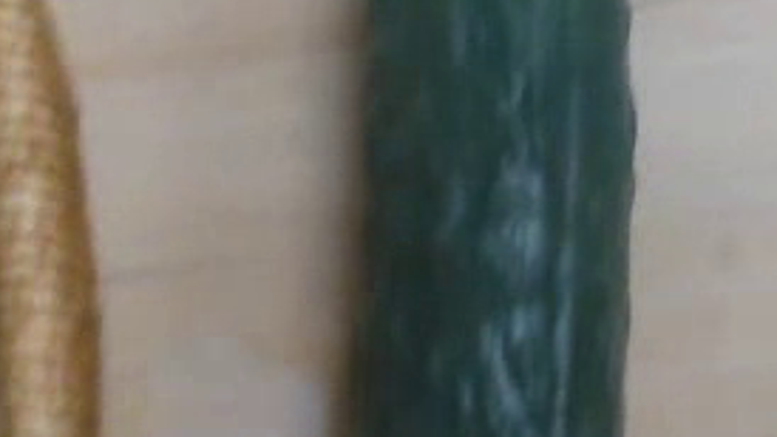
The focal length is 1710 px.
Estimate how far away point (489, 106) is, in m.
0.234
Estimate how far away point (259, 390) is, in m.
0.262
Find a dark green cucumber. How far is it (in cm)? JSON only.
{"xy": [500, 109], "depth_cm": 23.3}
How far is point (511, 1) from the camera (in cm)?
23.7
